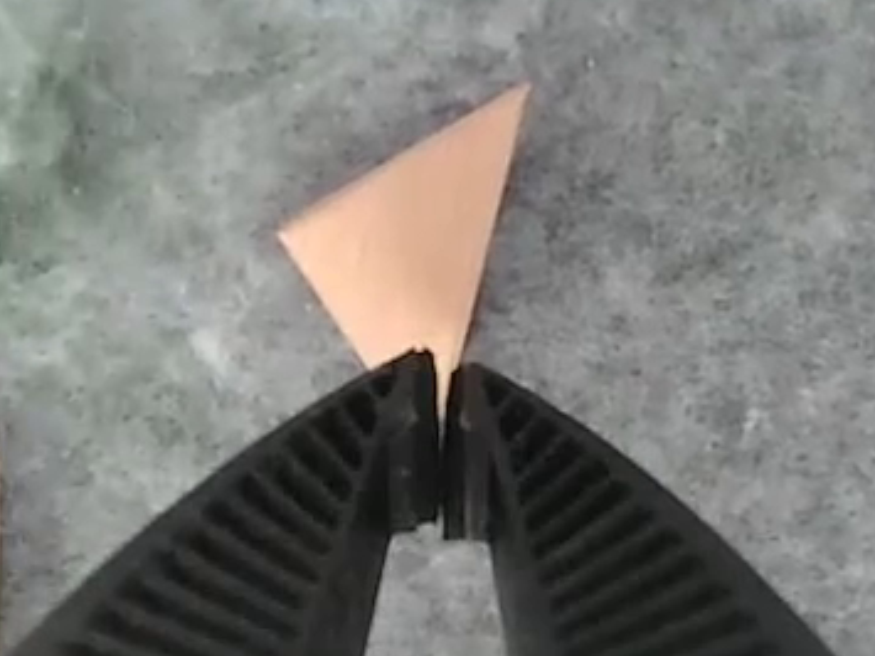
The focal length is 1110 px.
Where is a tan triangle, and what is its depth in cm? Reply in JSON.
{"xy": [393, 250], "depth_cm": 13.3}
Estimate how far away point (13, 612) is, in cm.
15.6
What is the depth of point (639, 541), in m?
0.098
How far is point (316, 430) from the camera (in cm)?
11.2
